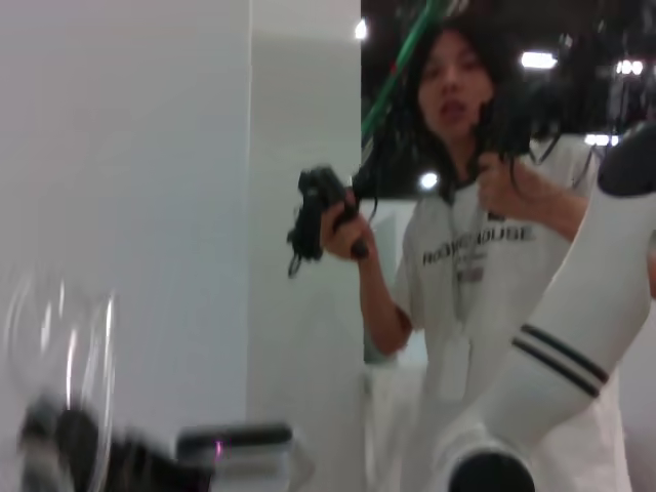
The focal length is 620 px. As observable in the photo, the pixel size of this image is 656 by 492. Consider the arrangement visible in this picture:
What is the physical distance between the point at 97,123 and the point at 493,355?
66.2 centimetres

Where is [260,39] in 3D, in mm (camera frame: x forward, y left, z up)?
(2115, 204, 707)

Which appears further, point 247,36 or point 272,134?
point 272,134

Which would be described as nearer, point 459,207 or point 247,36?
point 247,36

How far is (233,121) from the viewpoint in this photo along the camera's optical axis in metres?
0.847

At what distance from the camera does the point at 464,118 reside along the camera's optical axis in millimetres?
1089

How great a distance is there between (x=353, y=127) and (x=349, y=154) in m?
0.096

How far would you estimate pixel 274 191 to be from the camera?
1.988 meters

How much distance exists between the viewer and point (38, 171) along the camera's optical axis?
2.574ft

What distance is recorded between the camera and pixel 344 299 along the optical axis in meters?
1.937

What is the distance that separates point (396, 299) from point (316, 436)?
30.44 inches

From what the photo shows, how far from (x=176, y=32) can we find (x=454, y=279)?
59.4 centimetres

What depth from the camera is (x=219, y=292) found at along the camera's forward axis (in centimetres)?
80.1

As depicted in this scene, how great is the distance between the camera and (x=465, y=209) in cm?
107.8

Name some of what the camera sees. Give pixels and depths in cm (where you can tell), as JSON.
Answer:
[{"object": "clear glasses", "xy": [56, 343]}, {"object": "person", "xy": [472, 215], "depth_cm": 106.4}]

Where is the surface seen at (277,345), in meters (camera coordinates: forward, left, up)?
(1.874, 0.132, -0.291)

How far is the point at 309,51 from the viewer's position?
212.0 cm
